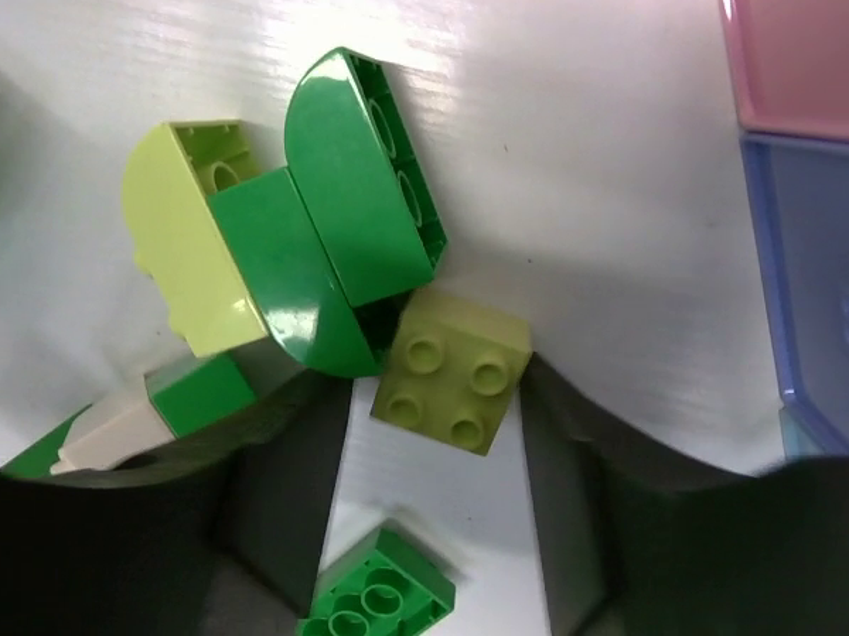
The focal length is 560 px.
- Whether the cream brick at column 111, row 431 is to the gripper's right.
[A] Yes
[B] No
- B
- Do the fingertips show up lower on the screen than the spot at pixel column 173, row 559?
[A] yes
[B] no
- B
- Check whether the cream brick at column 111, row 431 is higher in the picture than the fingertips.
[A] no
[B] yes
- A
